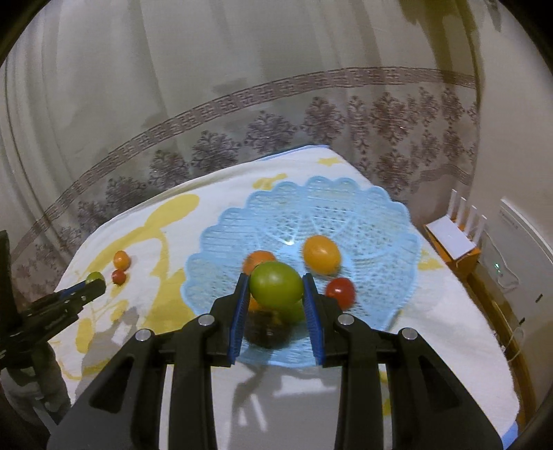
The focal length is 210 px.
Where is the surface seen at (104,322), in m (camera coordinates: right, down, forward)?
(-0.273, 0.152, 0.233)

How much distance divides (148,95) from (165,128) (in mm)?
110

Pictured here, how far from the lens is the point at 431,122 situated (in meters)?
0.536

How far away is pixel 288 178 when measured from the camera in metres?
0.372

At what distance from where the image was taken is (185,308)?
8.95 inches

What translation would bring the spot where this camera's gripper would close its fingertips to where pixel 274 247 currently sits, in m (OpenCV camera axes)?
(-0.001, -0.012, 0.128)

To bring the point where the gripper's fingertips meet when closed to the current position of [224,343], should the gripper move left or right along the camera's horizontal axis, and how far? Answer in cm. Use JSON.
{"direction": "left", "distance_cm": 1.9}

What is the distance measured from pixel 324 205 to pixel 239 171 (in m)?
0.264

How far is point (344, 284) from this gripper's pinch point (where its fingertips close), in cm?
7.0

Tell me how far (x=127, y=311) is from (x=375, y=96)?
2.249 ft

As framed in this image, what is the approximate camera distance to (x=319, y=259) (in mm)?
193

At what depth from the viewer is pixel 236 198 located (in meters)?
0.380

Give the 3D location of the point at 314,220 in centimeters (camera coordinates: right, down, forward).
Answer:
(4.9, -0.8, 25.9)

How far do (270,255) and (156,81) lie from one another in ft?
1.709

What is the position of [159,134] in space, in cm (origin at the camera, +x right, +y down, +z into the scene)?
(-31.1, -25.1, 47.8)

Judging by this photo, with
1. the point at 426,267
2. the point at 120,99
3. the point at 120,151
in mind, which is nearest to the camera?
the point at 426,267

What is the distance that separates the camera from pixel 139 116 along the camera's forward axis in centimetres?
42.7

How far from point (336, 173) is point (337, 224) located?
0.150 m

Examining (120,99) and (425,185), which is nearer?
(120,99)

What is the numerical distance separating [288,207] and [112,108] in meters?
0.557

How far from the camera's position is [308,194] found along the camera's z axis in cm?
26.2

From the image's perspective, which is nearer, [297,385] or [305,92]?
[297,385]

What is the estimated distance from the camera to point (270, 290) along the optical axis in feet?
0.361

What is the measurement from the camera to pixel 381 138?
1.630 feet

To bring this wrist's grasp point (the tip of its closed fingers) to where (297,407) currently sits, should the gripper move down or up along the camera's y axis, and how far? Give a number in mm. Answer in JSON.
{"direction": "down", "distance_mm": 99}

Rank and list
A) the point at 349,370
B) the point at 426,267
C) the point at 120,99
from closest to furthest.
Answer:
1. the point at 349,370
2. the point at 426,267
3. the point at 120,99

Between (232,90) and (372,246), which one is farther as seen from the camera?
(232,90)
